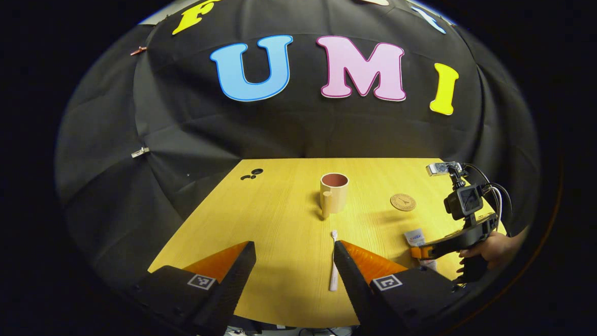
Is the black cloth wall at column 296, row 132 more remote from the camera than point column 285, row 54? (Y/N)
Y.

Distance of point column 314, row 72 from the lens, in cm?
50.6 cm.

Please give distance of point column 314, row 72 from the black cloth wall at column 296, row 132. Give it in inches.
11.8 in.

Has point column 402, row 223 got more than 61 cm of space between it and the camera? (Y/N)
N.

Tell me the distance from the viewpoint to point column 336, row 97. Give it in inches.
22.1 in.

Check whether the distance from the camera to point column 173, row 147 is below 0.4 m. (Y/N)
N.

